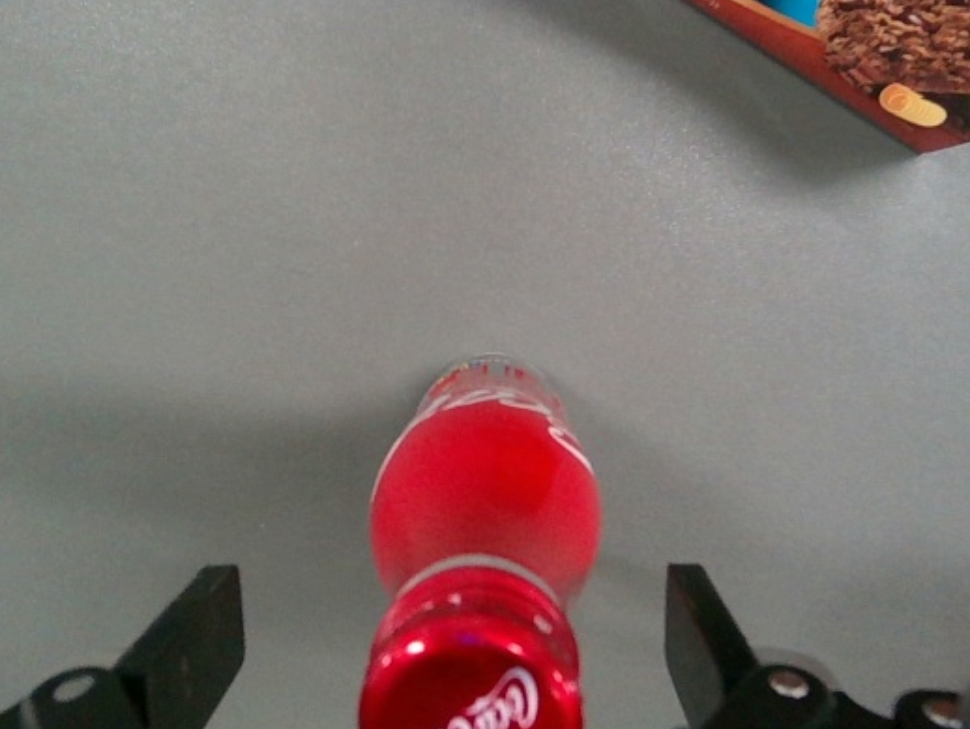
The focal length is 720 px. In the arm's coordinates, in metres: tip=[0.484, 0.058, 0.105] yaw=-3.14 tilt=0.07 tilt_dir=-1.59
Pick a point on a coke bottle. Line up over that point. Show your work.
Coke bottle: at (484, 611)
Where the gripper would land: (467, 454)
Error right in the picture ~ 0.009 m
Error up in the picture ~ 0.021 m (measured parallel to the ground, though from here the point appears below the landing spot)
Picture right, in the arm's axes = (cos(yaw), sin(yaw)) = (cos(-3.14), sin(-3.14)) = (-1.000, -0.002)
Picture up, in the arm's axes = (-sin(yaw), cos(yaw)) = (0.002, -1.000)
Move = error right * picture right + error up * picture up = 0.009 * (-1.000, -0.002) + 0.021 * (0.002, -1.000) = (-0.009, -0.021) m
Goal = tip + move = (0.484, 0.058) + (-0.009, -0.021) = (0.475, 0.037) m
Length of the move = sqrt((-0.009)**2 + (-0.021)**2) = 0.023 m
Already lined up (within 0.02 m)? 0.023 >= 0.02, so no
